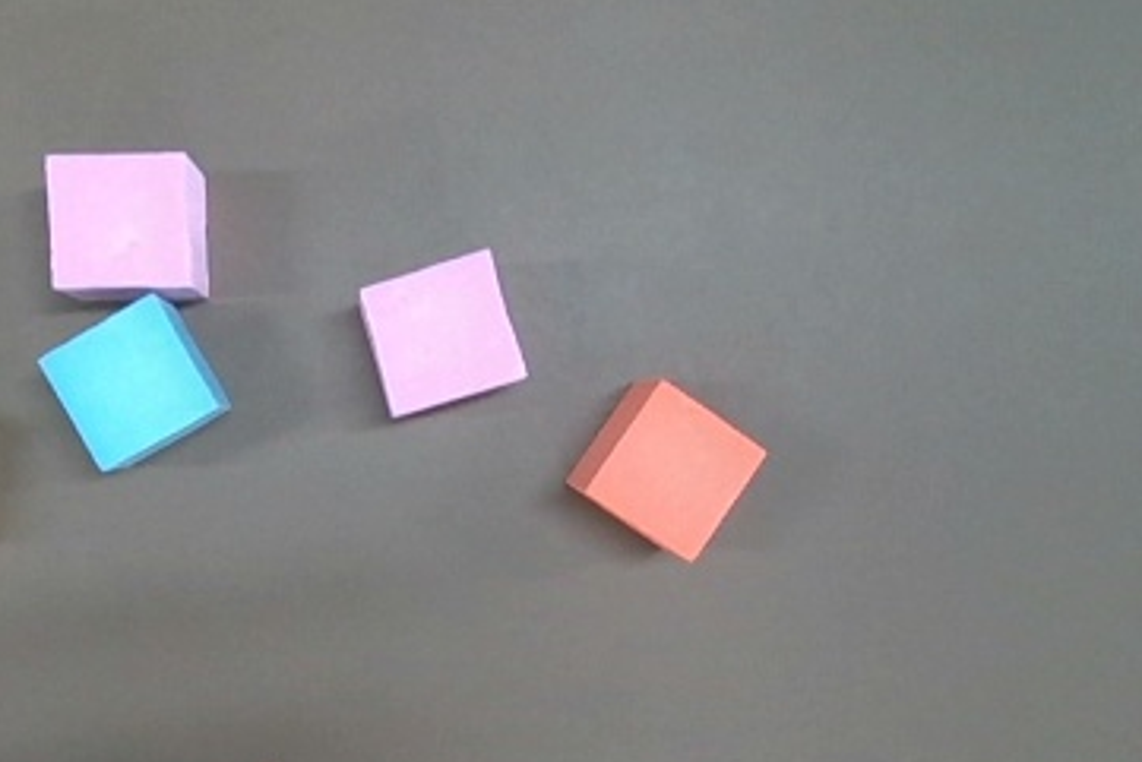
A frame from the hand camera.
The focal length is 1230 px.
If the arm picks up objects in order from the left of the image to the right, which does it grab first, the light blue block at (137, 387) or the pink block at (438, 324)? the light blue block
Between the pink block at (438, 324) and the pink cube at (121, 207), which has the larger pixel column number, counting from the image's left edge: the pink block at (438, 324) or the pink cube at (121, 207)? the pink block
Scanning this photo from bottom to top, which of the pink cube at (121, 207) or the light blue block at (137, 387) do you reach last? the pink cube
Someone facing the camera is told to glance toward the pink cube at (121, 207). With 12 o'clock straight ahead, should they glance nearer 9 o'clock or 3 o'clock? 3 o'clock
